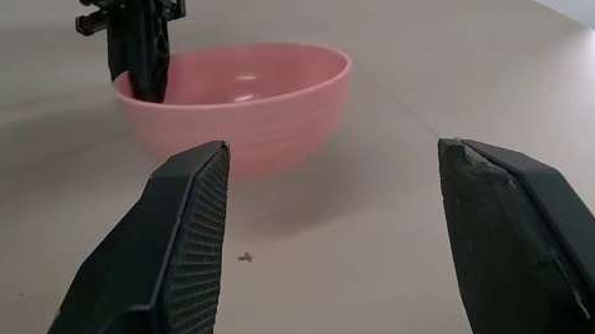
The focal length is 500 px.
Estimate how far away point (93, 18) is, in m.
0.327
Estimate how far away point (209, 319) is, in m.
0.077
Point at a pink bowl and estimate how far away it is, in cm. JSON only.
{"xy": [291, 98], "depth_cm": 27.1}
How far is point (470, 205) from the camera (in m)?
0.084
